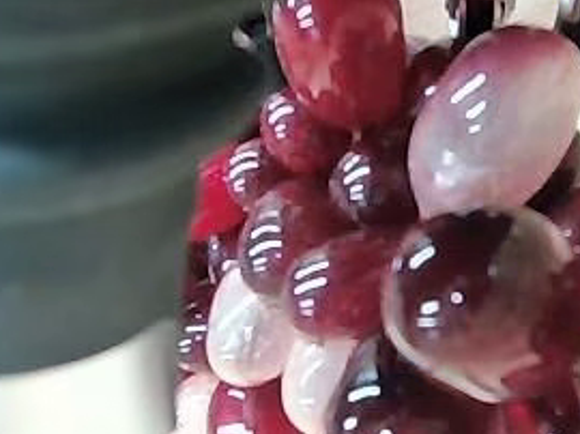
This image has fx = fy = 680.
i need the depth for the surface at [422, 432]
10.6 cm
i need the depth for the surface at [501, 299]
8.3 cm
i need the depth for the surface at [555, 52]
10.4 cm
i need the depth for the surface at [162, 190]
6.0 cm
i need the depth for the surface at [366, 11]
12.3 cm
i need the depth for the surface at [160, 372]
7.1 cm
